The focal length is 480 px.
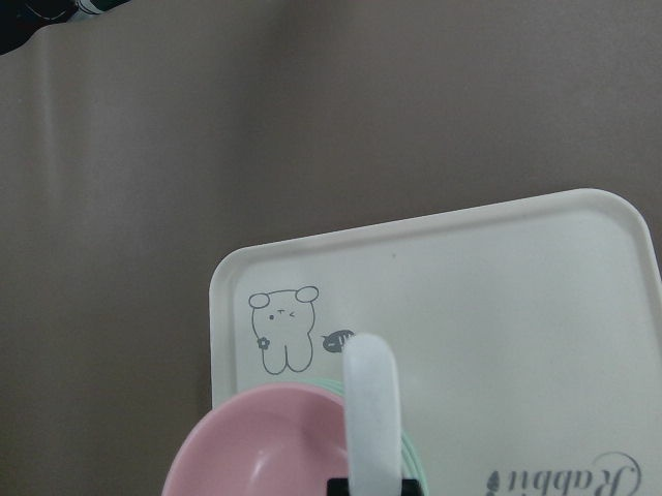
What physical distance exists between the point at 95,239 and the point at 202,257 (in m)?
0.124

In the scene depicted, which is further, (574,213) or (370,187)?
(370,187)

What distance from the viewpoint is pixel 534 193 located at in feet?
1.058

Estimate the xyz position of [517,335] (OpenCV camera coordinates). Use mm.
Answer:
(120, 57, 309)

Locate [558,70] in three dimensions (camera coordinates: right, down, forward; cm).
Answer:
(15.6, -12.2, 33.1)

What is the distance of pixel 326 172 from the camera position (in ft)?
1.247

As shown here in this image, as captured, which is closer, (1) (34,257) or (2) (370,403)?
(2) (370,403)

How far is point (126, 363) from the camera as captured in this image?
414 mm

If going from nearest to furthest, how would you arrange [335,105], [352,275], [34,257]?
1. [352,275]
2. [335,105]
3. [34,257]

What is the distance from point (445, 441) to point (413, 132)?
219mm

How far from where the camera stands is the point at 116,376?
41.6cm

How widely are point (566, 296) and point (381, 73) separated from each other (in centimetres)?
21.4

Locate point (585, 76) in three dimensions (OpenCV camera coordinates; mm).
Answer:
(172, -115, 324)

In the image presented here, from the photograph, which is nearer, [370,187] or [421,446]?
[421,446]

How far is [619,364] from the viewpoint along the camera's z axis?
11.26 inches

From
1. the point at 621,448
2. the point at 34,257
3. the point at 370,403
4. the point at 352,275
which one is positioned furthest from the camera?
the point at 34,257

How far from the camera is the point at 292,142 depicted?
0.396 meters

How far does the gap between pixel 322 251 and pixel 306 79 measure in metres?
0.150

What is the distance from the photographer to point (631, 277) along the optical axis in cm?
29.1

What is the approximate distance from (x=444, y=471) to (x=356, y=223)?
180mm

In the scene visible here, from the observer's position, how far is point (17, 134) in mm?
522

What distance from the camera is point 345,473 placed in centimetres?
30.4

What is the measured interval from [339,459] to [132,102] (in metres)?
0.379
